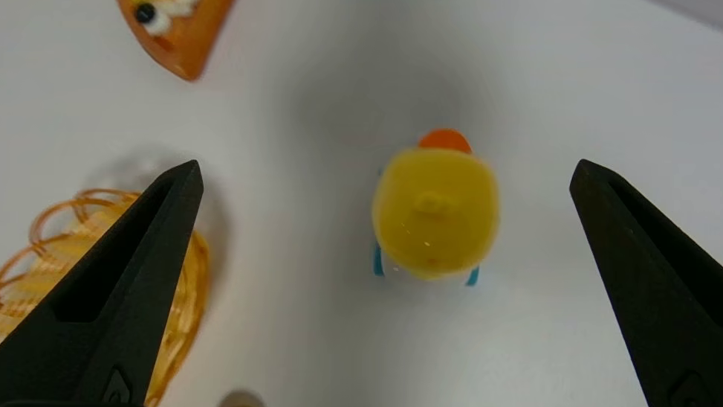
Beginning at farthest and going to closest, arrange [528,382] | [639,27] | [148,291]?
[639,27]
[528,382]
[148,291]

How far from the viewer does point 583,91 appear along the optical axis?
30.9 centimetres

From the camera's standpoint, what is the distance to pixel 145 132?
312 mm

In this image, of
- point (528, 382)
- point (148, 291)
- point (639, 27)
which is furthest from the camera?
point (639, 27)

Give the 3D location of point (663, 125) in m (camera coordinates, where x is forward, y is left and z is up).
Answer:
(0.301, -0.184, 0.048)

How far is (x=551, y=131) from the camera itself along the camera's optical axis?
306 mm

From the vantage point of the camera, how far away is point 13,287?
0.275 metres

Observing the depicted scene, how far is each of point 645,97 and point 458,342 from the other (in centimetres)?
19.1

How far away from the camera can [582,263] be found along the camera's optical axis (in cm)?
29.2

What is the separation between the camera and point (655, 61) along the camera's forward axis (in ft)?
1.010

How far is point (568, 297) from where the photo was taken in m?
0.289

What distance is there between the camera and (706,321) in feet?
0.262

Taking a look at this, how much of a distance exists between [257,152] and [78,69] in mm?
138

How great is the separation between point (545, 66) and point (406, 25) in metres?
0.094

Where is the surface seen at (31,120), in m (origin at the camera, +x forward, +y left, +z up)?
(0.317, 0.224, 0.056)

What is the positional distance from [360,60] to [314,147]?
6.7 centimetres

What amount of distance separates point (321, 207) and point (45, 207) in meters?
0.179

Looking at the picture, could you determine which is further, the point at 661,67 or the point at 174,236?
the point at 661,67

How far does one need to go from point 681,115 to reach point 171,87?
324mm

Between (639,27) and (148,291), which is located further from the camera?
(639,27)

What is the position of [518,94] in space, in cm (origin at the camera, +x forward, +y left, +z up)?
(31.2, -10.0, 6.9)

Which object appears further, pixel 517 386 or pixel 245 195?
pixel 245 195

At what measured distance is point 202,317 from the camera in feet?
0.991
